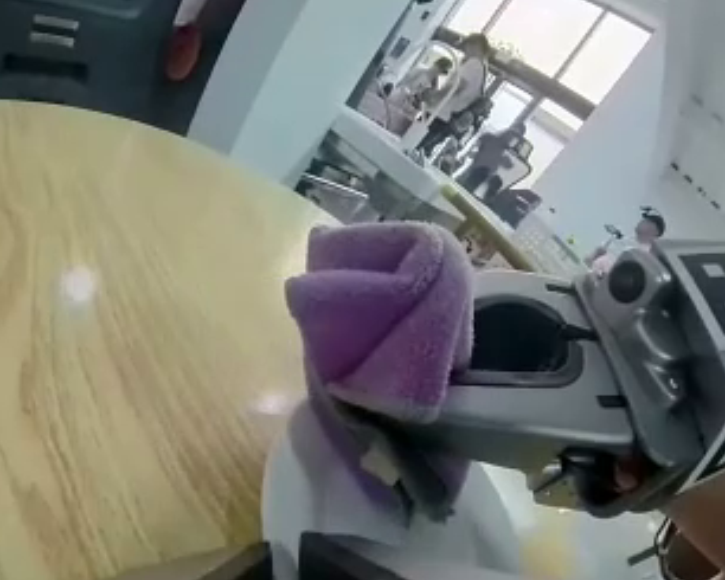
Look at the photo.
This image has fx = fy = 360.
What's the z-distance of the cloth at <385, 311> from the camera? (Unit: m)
Approx. 0.108 m.
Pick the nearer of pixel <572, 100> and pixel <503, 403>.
Pixel <503, 403>.
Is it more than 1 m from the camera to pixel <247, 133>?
Nope.
